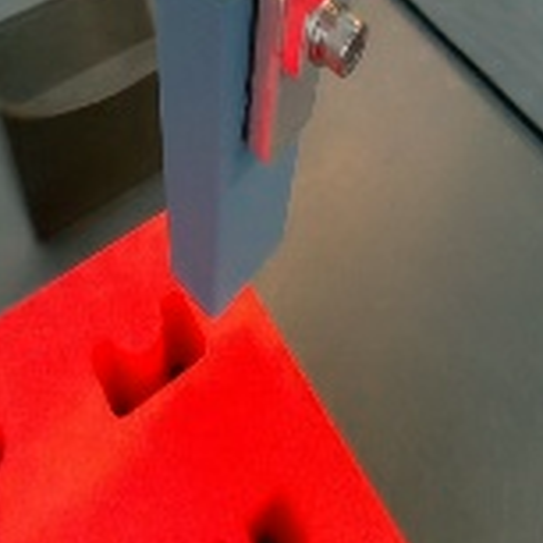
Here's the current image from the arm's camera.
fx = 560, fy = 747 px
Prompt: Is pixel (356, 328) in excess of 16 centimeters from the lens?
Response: yes

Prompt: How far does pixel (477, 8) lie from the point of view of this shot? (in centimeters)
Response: 37.7 centimeters

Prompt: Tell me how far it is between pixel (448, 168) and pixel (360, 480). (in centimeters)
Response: 18.5 centimeters

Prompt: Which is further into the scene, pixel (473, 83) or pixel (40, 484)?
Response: pixel (473, 83)

